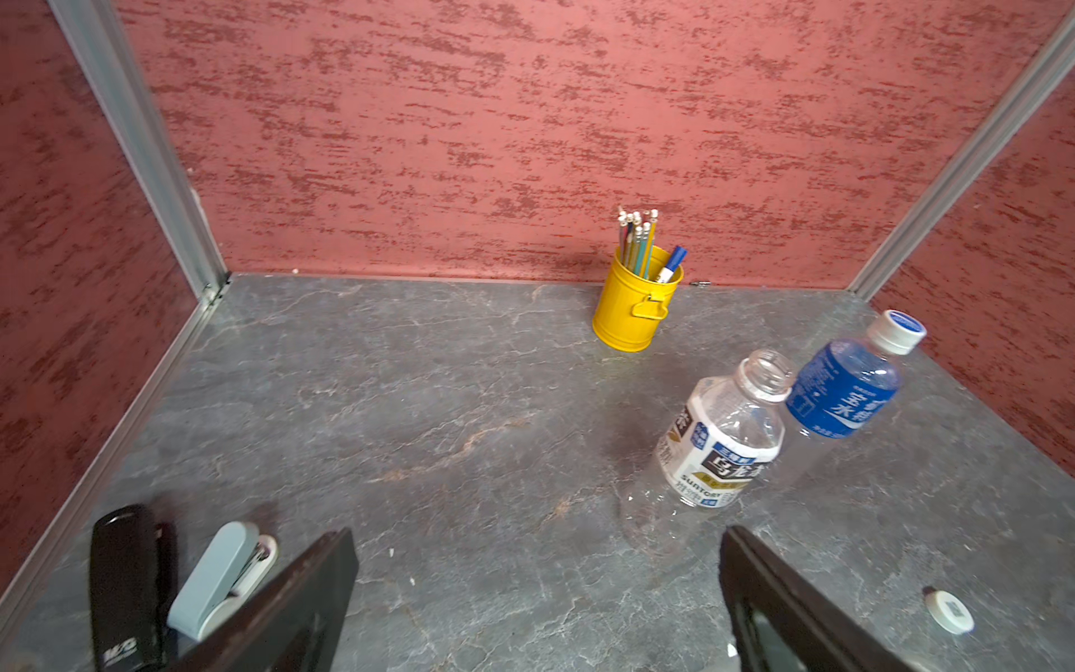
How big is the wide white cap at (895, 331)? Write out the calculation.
True size ≈ 3.3 cm
Edges: (881, 348), (910, 316)
Apparent size = √((910 - 881)² + (348 - 316)²) = 43 px
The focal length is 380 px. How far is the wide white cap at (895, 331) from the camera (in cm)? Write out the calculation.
Distance from the camera = focal length × true size / apparent size = 380 × 3.3 / 43 = 29.2 cm
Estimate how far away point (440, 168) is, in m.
0.514
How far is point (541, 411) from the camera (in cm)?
44.4
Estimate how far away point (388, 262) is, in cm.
59.0
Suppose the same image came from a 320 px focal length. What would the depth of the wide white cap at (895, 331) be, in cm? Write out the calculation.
Distance from the camera = focal length × true size / apparent size = 320 × 3.3 / 43 = 24.6 cm
